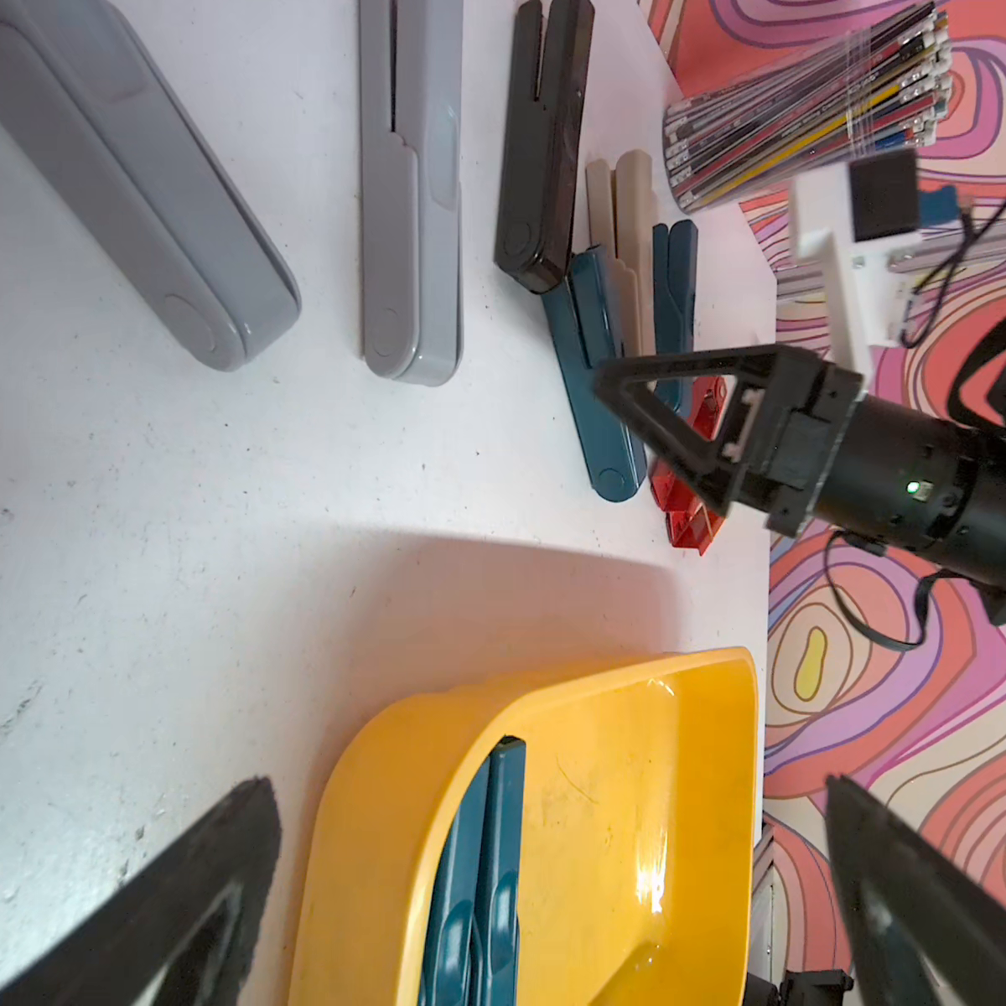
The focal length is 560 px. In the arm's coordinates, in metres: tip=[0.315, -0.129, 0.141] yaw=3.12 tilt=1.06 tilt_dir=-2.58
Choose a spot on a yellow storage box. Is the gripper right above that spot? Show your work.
Yellow storage box: pixel (397, 723)
Where the gripper would land: (185, 687)
Error right in the picture ≈ 0.055 m
Error up in the picture ≈ -0.020 m
Picture right, in the arm's axes = (cos(yaw), sin(yaw)) = (cos(3.12), sin(3.12)) = (-1.000, 0.022)
Picture up, in the arm's axes = (-sin(yaw), cos(yaw)) = (-0.022, -1.000)
Move = error right · picture right + error up · picture up = 0.055 · (-1.000, 0.022) + (-0.020) · (-0.022, -1.000) = (-0.055, 0.021) m
New position = tip + move = (0.315, -0.129) + (-0.055, 0.021) = (0.260, -0.108) m
Length of the move = √((-0.055)² + 0.021²) = 0.059 m
Lined up (within 0.02 m)? 0.059 ≥ 0.02, so no
